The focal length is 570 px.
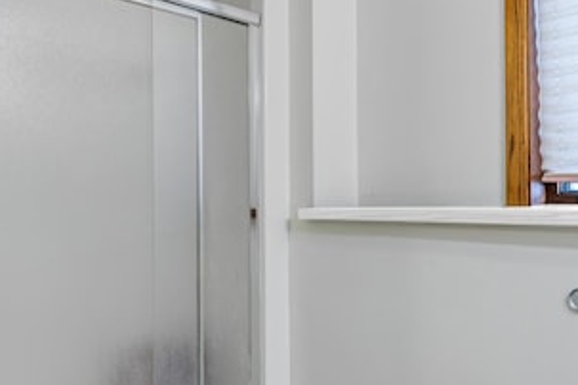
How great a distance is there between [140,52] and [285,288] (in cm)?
75

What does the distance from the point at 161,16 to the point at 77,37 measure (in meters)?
0.23

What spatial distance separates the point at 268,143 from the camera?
66.5 inches

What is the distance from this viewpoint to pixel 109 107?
4.72 ft

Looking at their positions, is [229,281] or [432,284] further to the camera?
[229,281]

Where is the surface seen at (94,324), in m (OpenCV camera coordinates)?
(-0.43, 0.31, 1.41)

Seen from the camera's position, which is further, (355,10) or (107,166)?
(355,10)

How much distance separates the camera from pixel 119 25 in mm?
1458

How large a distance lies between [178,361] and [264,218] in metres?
0.44

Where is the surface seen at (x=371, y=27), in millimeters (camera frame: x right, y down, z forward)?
(258, -506, 1748)

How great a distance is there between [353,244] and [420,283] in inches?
9.4

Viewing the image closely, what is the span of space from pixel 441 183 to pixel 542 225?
51 centimetres

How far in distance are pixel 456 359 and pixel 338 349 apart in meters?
0.40

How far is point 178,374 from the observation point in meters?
1.56

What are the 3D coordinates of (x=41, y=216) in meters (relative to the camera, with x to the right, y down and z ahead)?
(-0.52, 0.05, 1.34)

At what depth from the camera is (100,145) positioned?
1.43 metres

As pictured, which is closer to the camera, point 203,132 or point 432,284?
point 432,284

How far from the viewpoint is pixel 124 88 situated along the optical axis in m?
1.46

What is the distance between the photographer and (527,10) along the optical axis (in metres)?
1.38

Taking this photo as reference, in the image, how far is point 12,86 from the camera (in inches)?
51.5

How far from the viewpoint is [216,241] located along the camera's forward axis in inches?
63.6
